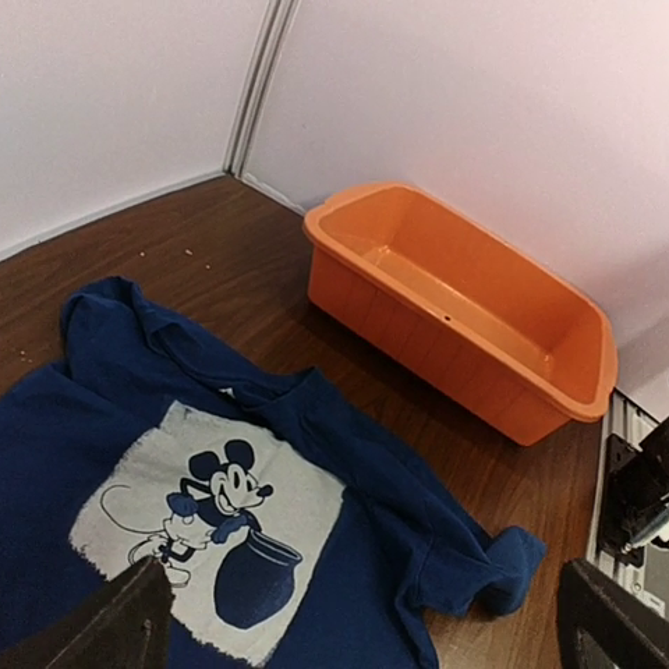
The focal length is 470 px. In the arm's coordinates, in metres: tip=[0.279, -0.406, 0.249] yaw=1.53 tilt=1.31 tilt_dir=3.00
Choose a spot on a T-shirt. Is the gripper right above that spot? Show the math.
T-shirt: at (305, 537)
Spot straight below the gripper: below the image
Gap right in the image ≈ 0.036 m
Gap up in the image ≈ 0.129 m
Image right, in the arm's axes = (cos(yaw), sin(yaw)) = (cos(1.53), sin(1.53)) = (0.041, 0.999)
Image up, in the arm's axes = (-sin(yaw), cos(yaw)) = (-0.999, 0.041)
Move = gap right × image right + gap up × image up = 0.036 × (0.041, 0.999) + 0.129 × (-0.999, 0.041) = (-0.127, 0.041) m
Target = tip + move = (0.279, -0.406) + (-0.127, 0.041) = (0.152, -0.365) m
Distance to move = √((-0.127)² + 0.041²) = 0.133 m
Lined up (within 0.02 m)? 0.133 ≥ 0.02, so no
